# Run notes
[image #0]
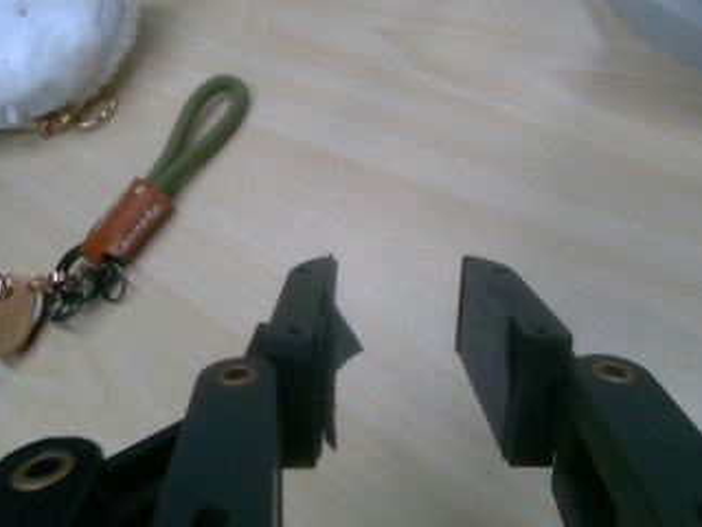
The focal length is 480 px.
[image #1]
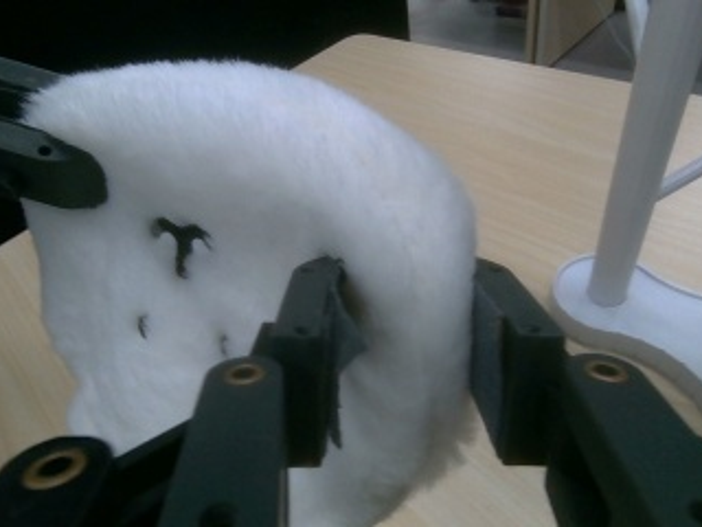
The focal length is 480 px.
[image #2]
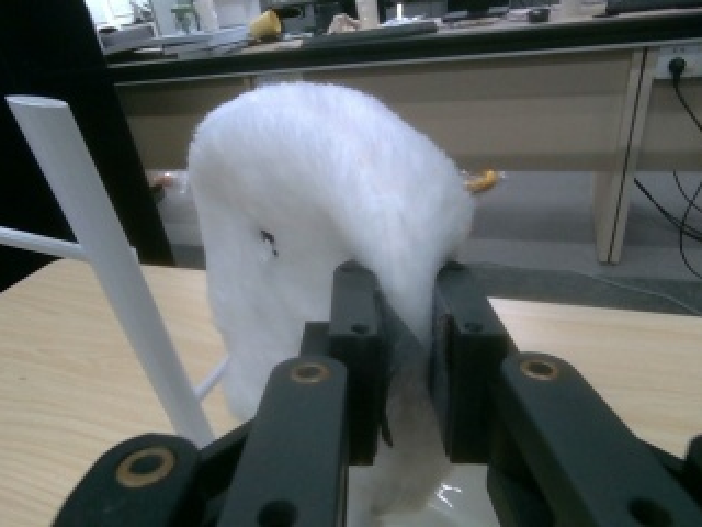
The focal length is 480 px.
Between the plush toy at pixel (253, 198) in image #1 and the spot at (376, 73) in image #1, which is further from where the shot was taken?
I think the spot at (376, 73) in image #1.
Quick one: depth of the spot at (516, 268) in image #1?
Maybe 30.4 cm.
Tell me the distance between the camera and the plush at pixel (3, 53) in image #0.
Depth: 24.1 cm.
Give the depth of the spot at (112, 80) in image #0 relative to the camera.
About 26.3 cm.
